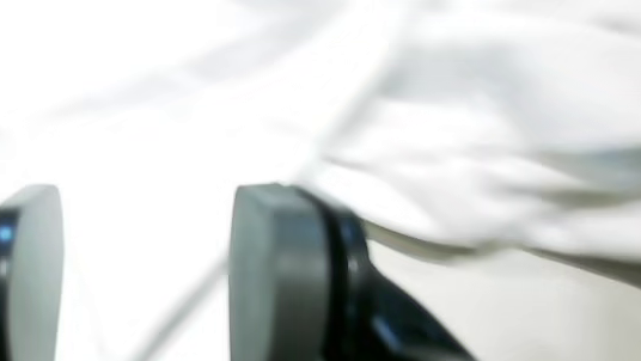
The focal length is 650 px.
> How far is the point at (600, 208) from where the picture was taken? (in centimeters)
Around 29 centimeters.
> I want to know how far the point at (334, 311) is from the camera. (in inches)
It's 4 inches away.
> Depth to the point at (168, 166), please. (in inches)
Roughly 10 inches.
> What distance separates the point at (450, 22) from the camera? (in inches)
13 inches, roughly.
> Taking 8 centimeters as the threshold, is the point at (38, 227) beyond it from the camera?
Yes
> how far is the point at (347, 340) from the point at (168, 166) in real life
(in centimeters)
About 18 centimeters.
